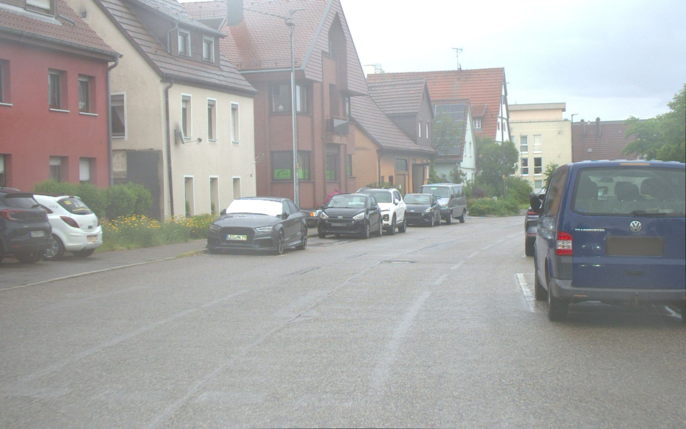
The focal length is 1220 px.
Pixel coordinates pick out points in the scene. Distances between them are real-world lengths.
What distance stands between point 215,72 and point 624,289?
32434 mm

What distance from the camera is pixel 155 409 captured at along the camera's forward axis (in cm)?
875

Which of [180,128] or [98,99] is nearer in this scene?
[98,99]

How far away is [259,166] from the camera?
158ft

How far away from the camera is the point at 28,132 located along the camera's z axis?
104 ft

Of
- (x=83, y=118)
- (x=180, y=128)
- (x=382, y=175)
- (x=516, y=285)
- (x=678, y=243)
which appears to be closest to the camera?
(x=678, y=243)

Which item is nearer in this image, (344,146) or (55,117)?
(55,117)

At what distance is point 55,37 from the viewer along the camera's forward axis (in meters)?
32.7

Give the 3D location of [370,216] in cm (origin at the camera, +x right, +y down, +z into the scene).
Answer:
(98, 20, 4019)

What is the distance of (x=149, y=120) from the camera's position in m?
40.4

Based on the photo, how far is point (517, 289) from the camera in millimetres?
20347

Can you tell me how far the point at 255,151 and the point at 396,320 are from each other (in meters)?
33.2

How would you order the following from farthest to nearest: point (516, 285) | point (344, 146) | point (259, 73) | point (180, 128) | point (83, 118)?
1. point (344, 146)
2. point (259, 73)
3. point (180, 128)
4. point (83, 118)
5. point (516, 285)

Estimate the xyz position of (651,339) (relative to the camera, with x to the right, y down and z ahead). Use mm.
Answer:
(3474, 1434, 13670)

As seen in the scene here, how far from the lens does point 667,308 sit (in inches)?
552

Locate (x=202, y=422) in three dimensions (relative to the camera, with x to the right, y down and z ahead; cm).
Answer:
(-93, 142, 828)

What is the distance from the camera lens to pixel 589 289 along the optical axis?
14023mm

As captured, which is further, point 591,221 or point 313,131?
point 313,131

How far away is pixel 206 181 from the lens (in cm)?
4284

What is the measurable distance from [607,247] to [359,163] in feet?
163

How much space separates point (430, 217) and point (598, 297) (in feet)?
130

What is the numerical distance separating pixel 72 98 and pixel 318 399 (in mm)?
26369

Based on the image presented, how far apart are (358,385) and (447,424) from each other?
5.25 ft
